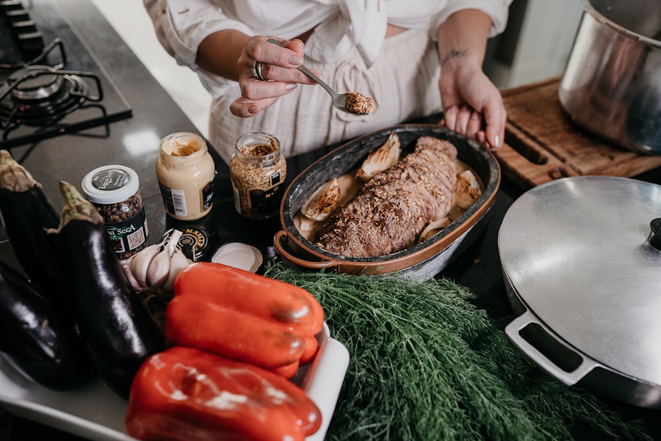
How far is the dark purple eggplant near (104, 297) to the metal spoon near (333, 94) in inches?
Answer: 17.5 in
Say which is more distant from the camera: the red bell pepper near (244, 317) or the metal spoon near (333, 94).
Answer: The metal spoon
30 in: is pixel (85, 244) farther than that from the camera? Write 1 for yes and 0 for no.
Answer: 0
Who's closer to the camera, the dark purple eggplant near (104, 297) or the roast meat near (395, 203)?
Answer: The dark purple eggplant
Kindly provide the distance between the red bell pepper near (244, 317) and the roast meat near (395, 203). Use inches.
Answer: 13.9 in
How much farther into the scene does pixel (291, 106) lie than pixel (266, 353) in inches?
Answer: 22.6 in
